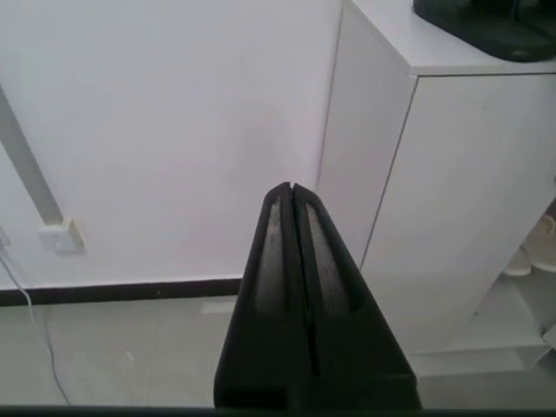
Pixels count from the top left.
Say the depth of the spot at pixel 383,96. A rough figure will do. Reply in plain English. The depth is 14 inches.
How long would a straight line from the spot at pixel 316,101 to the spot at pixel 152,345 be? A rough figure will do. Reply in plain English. 22 inches or so.
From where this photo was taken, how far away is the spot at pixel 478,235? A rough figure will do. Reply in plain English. Maybe 18 inches.
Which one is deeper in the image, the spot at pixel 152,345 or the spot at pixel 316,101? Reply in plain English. The spot at pixel 152,345 sits farther back.
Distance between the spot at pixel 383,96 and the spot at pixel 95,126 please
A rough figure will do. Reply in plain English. Roughly 16 inches.
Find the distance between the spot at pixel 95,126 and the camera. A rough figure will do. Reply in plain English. 21 inches, roughly.
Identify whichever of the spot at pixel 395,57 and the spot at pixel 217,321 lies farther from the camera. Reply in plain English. The spot at pixel 217,321 is further away.
